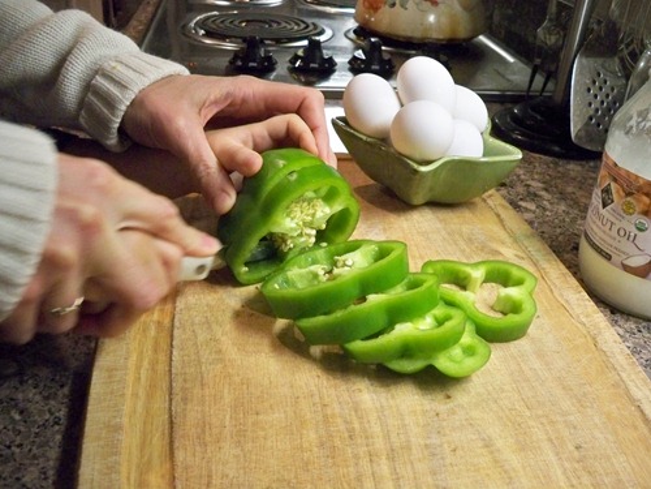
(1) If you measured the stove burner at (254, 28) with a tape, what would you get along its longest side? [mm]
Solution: About 159 mm, I think.
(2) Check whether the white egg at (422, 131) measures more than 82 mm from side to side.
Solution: No.
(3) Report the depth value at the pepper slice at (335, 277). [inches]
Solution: Depth: 28.3 in.
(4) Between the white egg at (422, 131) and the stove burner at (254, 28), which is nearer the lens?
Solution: The white egg is the nearer one.
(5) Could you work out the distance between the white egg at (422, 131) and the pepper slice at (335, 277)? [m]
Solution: The distance is about 0.133 m.
